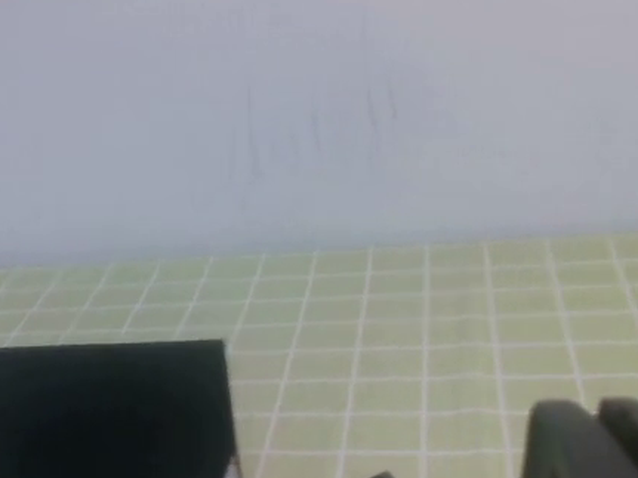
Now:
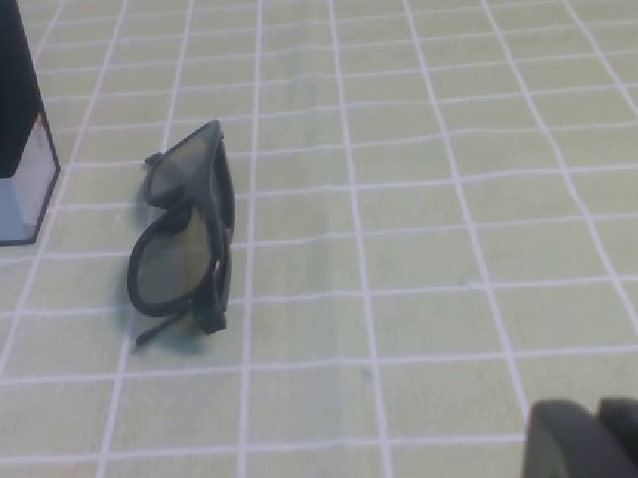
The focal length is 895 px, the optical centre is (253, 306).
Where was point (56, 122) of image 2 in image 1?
[242, 443]
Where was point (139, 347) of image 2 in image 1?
out of view
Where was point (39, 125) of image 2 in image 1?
[230, 466]
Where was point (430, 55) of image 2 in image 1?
[592, 395]
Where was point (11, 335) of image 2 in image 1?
out of view
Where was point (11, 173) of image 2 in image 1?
out of view
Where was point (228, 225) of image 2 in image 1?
out of view
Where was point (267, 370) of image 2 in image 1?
out of view
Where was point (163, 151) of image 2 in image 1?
out of view
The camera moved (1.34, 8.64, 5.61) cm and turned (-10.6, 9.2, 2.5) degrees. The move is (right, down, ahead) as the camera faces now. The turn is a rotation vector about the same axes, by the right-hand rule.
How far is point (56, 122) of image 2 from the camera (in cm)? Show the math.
Same point in image 1: (242, 443)
Lens distortion: small
With the camera's turn undone = (242, 443) rotated by (10.6, -9.2, -2.5) degrees = (100, 280)
Parallax in y = 280 − 122 = 158 px
Pixels from centre = 280 − 306 = -26 px
Depth = (focal length × move down − pixels from centre × move ahead) ÷ parallax = (895 × 8.64 − (-26) × 5.61) ÷ 158 = (7732.8 − (-145.86)) ÷ 158 = 7878.66 ÷ 158 = 49.9 cm
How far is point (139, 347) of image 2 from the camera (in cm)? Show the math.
Same point in image 1: out of view, so can't triangulate
Depth ≈ 34.9 cm
